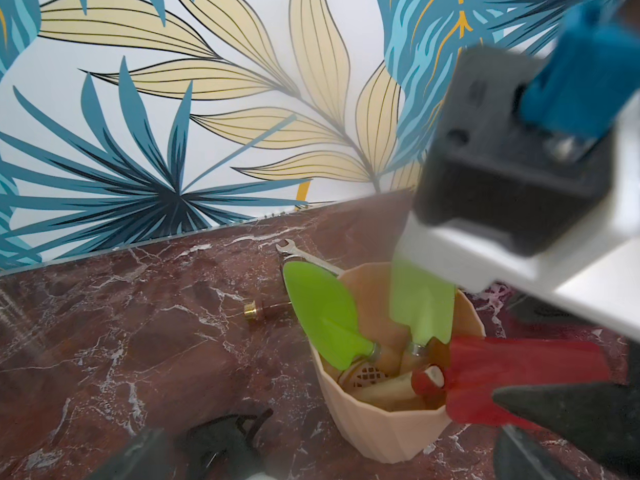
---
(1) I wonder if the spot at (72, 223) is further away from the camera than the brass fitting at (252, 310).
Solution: Yes
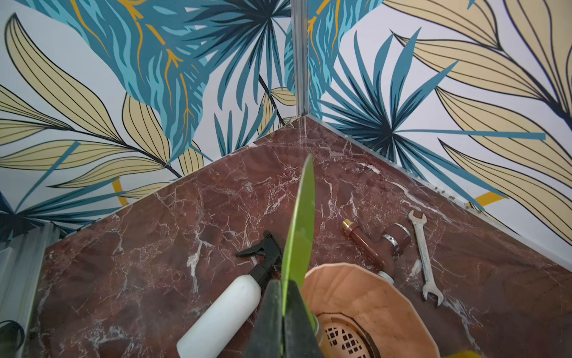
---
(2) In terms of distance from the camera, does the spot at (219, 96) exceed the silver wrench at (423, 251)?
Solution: Yes
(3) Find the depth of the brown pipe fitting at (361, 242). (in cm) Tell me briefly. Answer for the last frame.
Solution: About 33.6cm.
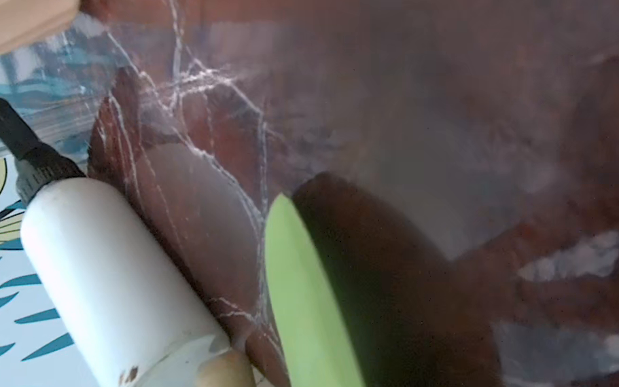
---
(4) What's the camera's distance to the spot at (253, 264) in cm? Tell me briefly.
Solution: Its depth is about 14.9cm.
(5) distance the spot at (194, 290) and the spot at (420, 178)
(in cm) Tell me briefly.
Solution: Roughly 16.1cm in a straight line.
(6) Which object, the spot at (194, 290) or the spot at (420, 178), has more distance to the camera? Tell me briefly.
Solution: The spot at (194, 290) sits farther back.
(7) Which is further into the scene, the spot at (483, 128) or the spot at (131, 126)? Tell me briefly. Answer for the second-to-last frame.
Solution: That would be the spot at (131, 126).
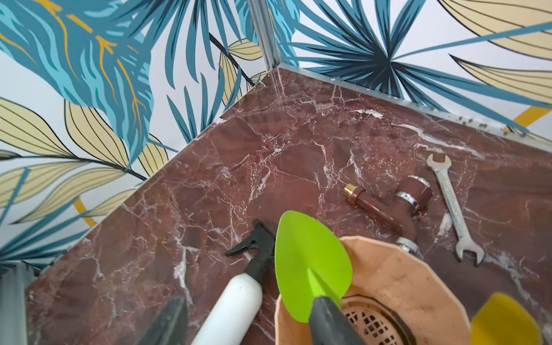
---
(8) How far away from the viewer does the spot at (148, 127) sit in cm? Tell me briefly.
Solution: The spot at (148, 127) sits about 55.5cm away.
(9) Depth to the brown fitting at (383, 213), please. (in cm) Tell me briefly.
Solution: Looks like 36.1cm.
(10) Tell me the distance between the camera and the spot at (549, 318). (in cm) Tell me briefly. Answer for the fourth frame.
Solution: Close to 28.8cm.
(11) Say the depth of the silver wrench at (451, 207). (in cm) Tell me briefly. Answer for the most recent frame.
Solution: That's 36.4cm.
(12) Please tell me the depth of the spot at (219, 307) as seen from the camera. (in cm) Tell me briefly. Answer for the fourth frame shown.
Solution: About 31.3cm.
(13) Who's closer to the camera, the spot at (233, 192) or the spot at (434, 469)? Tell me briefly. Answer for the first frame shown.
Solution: The spot at (434, 469) is nearer the lens.
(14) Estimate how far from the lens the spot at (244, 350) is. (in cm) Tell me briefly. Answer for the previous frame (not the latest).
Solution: It's about 19.1cm away.
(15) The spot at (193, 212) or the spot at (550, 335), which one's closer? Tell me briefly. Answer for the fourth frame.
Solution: The spot at (550, 335) is in front.
